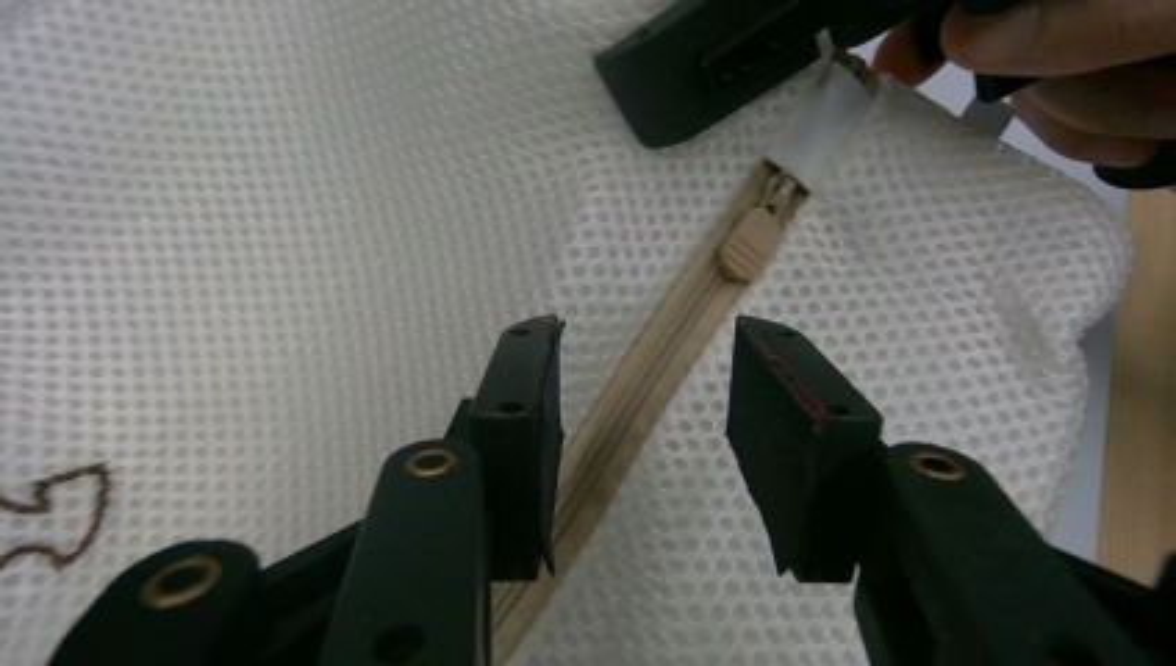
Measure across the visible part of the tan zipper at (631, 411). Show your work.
Real size ≈ 1.3 cm
Edge pixels: (603, 393), (652, 425)
Size in pixels = √((652 − 603)² + (425 − 393)²) = 59 px
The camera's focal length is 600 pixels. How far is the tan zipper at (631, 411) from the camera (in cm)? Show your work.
Depth = focal length × real size / size in pixels = 600 × 1.3 / 59 = 13.2 cm
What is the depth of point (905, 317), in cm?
13.3
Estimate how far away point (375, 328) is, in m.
0.153
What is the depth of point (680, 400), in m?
0.134
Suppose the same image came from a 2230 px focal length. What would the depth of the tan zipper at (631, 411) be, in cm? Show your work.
Depth = focal length × real size / size in pixels = 2230 × 1.3 / 59 = 49.1 cm
